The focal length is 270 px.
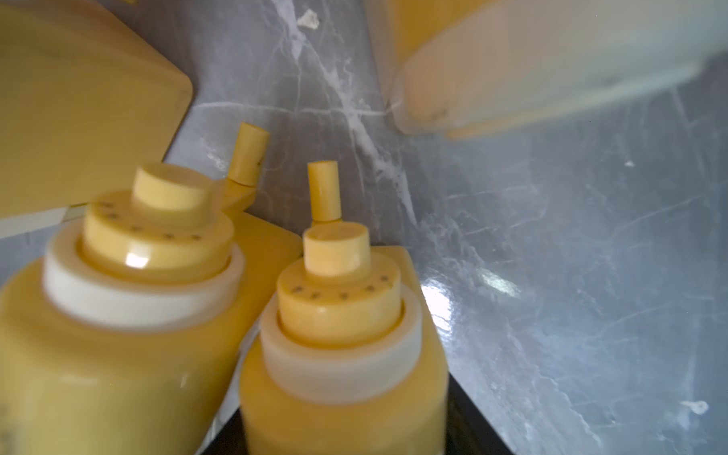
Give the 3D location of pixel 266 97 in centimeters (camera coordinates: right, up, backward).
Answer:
(-4.0, 4.9, -10.8)

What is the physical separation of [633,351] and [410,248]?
0.118m

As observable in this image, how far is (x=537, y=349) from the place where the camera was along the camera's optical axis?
0.441 feet

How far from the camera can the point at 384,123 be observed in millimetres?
109

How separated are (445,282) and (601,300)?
0.071m

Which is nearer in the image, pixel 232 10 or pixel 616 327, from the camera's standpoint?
pixel 232 10

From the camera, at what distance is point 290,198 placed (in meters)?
0.119

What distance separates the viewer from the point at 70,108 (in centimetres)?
6.8

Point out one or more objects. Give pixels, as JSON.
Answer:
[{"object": "yellow bottle-shaped plastic pencil sharpener", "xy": [339, 367]}]

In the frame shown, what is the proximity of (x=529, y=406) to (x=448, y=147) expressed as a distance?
5.23 inches

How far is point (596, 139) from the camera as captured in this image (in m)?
0.108

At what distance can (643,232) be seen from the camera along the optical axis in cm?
11.7

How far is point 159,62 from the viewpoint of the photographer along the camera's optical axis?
3.68 inches

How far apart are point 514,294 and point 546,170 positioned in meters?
0.053

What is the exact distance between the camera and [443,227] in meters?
0.120

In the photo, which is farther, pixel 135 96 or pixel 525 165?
pixel 525 165

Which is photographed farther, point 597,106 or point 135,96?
point 597,106

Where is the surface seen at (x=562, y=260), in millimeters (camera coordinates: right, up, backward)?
(88, -14, -122)
